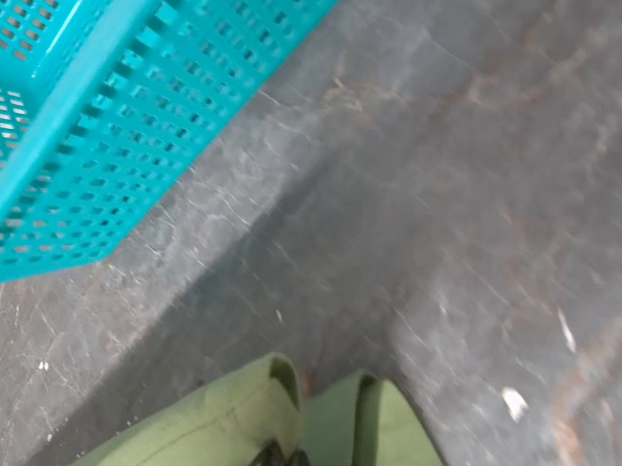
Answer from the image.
(1) If you stretched a string from point (x=396, y=149) straight to point (x=603, y=45), how long would it be?
Solution: 8.5 cm
(2) If you stretched a string from point (x=352, y=56) straight to point (x=328, y=84), how long would it be?
Solution: 1.8 cm
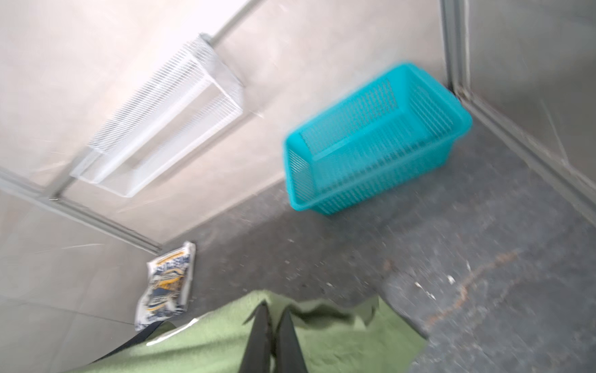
(3) If you stretched a string from point (x=200, y=214) straight to point (x=339, y=194), how long would it be?
Solution: 58.1 cm
(4) If you stretched a string from point (x=87, y=263) straight to point (x=390, y=0), how long would it be?
Solution: 111.1 cm
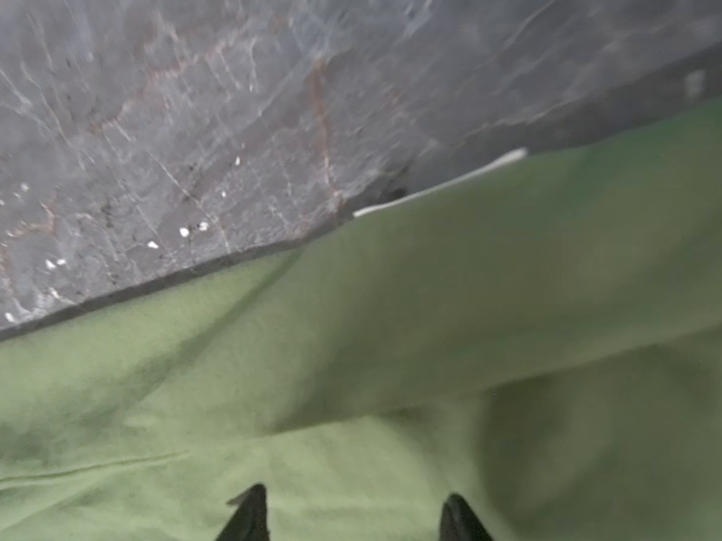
(5) If you stretched a string from point (x=324, y=69) straight to point (x=521, y=32), how long would it be?
Solution: 4.9 cm
(6) If you stretched a string from point (x=255, y=101) straight to point (x=186, y=120), how long would it be?
Solution: 2.4 cm
